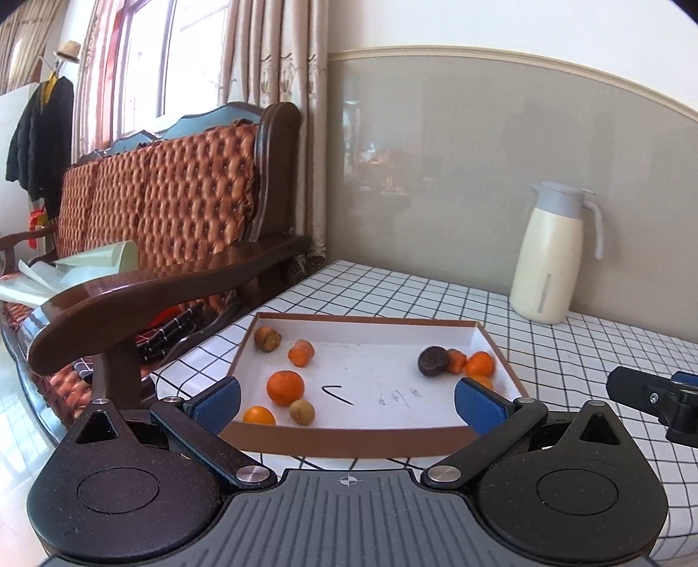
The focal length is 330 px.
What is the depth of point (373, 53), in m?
0.623
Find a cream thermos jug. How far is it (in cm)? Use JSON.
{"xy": [552, 257], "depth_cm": 50.9}
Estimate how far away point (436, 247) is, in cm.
74.3
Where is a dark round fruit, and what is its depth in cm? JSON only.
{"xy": [433, 361], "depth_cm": 39.7}
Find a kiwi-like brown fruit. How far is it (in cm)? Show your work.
Position in the image: (302, 411)
Opposite edges: (292, 402), (312, 422)
Apparent span = sqrt((312 - 292)**2 + (422 - 402)**2) = 28 px
Real span ~ 2.9 cm
Depth = focal length * real span / apparent span = 330 * 2.9 / 28 = 34.2 cm
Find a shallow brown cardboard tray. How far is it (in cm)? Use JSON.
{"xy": [349, 441], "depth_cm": 27.6}
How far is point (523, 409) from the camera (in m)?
0.086
